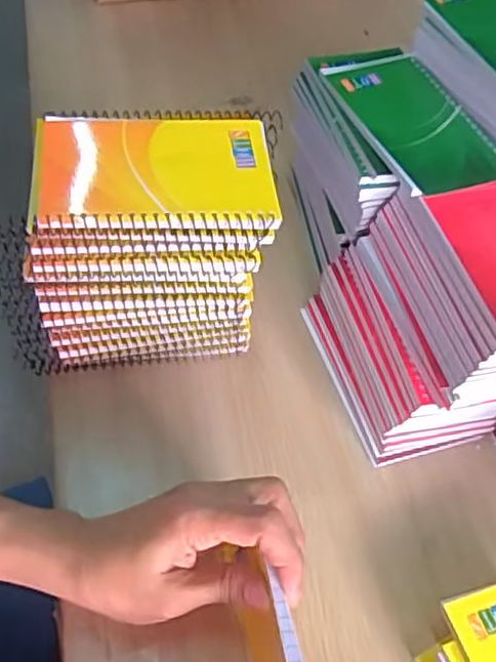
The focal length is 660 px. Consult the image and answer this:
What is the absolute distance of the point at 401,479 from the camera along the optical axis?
456mm

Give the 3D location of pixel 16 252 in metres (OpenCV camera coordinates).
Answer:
(-0.129, -0.044, 0.347)

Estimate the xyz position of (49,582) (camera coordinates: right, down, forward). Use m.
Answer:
(-0.105, 0.129, 0.339)

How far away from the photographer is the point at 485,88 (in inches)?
18.04

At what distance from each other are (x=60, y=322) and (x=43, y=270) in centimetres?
4.5

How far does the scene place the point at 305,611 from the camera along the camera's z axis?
1.267ft

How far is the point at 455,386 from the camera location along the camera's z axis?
0.395m

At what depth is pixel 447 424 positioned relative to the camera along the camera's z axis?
441 mm

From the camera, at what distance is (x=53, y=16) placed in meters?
0.719

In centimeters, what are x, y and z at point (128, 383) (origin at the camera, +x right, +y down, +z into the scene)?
(-8.5, 3.5, 44.9)

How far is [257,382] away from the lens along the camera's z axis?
1.569 ft

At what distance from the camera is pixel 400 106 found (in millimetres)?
461

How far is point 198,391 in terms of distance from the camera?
455mm

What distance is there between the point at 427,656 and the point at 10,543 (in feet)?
0.775

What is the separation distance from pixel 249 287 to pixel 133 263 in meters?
0.073

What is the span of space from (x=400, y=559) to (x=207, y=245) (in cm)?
22.8

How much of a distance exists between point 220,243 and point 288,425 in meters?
0.156
